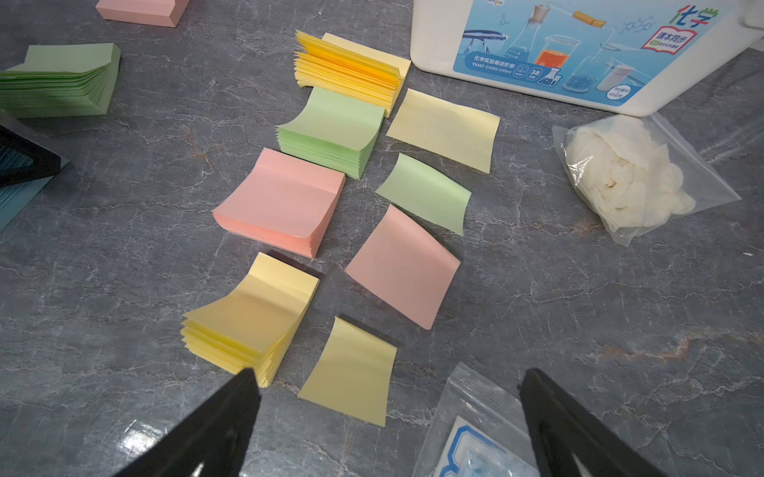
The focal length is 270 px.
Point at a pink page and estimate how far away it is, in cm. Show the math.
Position in the image: (404, 267)
Edge pixels: (367, 238), (445, 292)
Size in the image = √((445 - 367)² + (292 - 238)²) = 95 px
True size ≈ 7.7 cm
Depth = focal length × true size / size in the image = 270 × 7.7 / 95 = 21.9 cm
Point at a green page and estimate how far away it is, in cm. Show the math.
Position in the image: (415, 187)
Edge pixels: (390, 173), (464, 213)
Size in the image = √((464 - 390)² + (213 - 173)²) = 84 px
True size ≈ 7.7 cm
Depth = focal length × true size / size in the image = 270 × 7.7 / 84 = 24.8 cm
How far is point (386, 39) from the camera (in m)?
0.33
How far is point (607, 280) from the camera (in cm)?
23.5
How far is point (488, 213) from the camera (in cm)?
25.3
